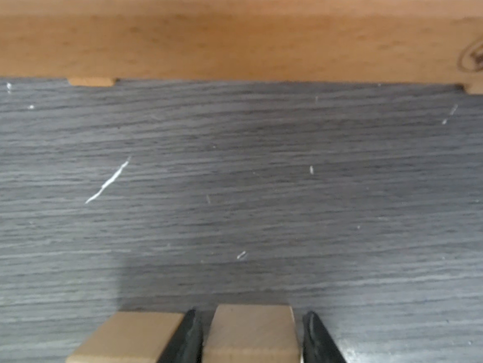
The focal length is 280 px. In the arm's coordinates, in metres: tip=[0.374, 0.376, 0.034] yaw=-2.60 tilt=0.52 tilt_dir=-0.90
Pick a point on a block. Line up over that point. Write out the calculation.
Block: pixel (252, 354)
Going straight down, the gripper lands at: (265, 324)
Gap right in the image ≈ -0.002 m
Gap up in the image ≈ -0.001 m
Image right, in the arm's axes = (cos(yaw), sin(yaw)) = (cos(-2.60), sin(-2.60)) = (-0.857, -0.516)
Image up, in the arm's axes = (-sin(yaw), cos(yaw)) = (0.516, -0.857)
Move = gap right · image right + gap up · image up = -0.002 · (-0.857, -0.516) + (-0.001) · (0.516, -0.857) = (0.001, 0.002) m
Target = tip + move = (0.374, 0.376) + (0.001, 0.002) = (0.375, 0.378) m
Length of the move = √(0.001² + 0.002²) = 0.002 m
Already lined up (within 0.02 m)? 0.002 < 0.02, so yes
